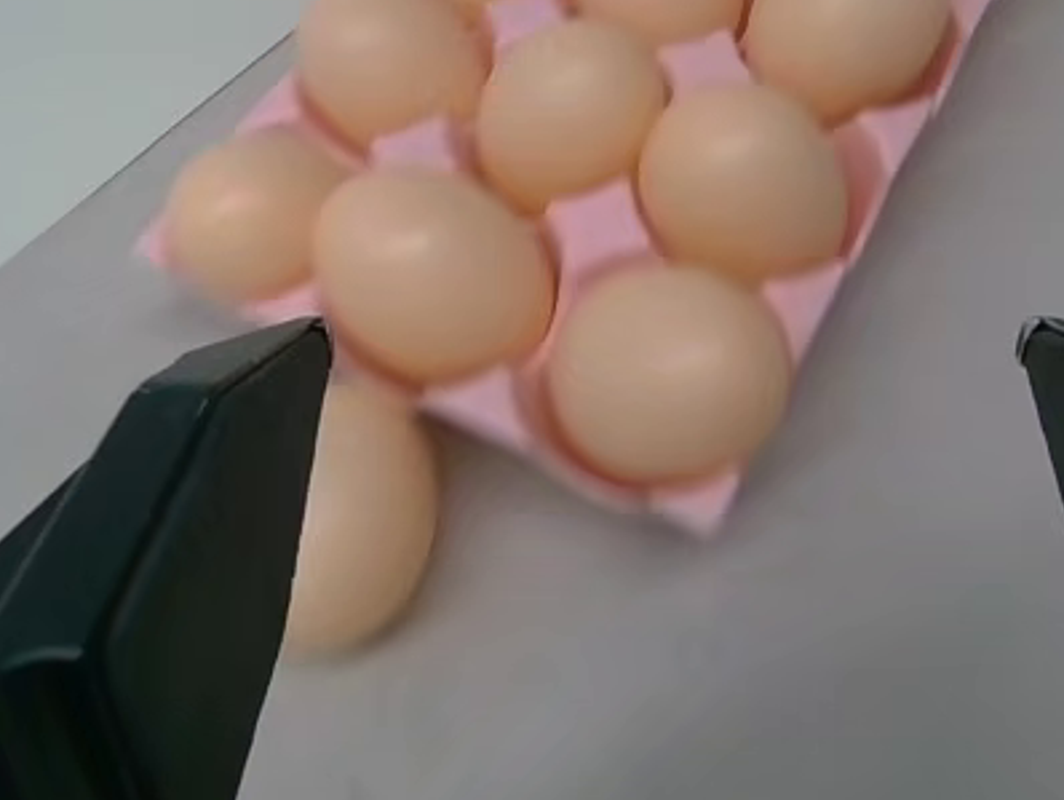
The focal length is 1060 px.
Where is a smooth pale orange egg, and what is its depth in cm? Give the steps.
Location: (247, 199)
Opposite edges: (216, 298), (279, 127)
Span in pixels = sqrt((279 - 216)^2 + (298 - 127)^2) = 182 px
Actual span ≈ 3.6 cm
Distance from the camera = focal length * actual span / span in pixels = 1060 * 3.6 / 182 = 21.0 cm
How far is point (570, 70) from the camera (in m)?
0.199
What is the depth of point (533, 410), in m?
0.184
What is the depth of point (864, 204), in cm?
20.0
